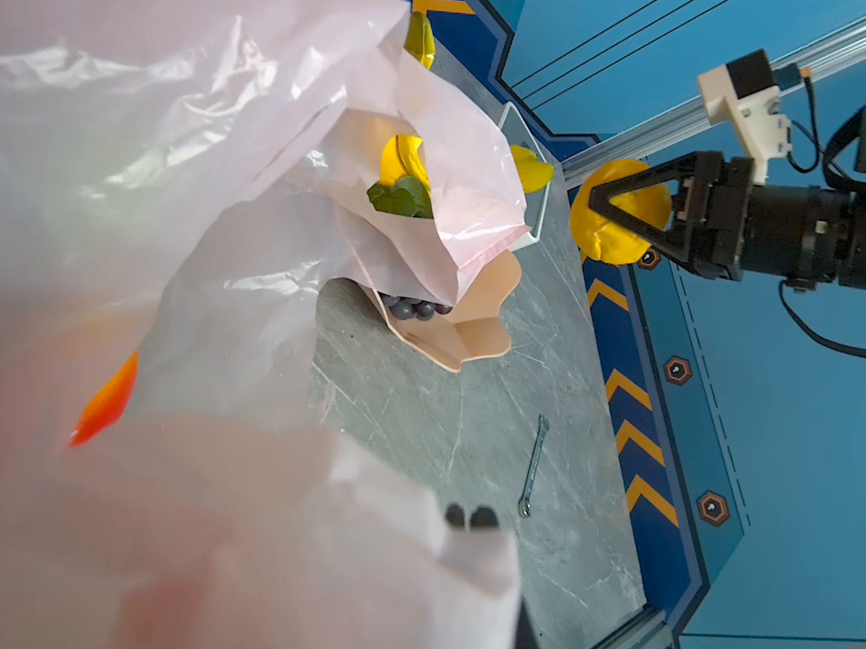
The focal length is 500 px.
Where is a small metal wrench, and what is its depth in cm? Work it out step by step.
Pixel: (525, 509)
Opposite edges: (522, 516), (544, 416)
Size in pixels = sqrt((544 - 522)^2 + (516 - 416)^2) = 102 px
Real size: about 11.6 cm
Distance = focal length * real size / size in pixels = 500 * 11.6 / 102 = 56.9 cm
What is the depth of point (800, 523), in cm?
68.4
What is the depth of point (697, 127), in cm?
91.7
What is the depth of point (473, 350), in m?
0.455
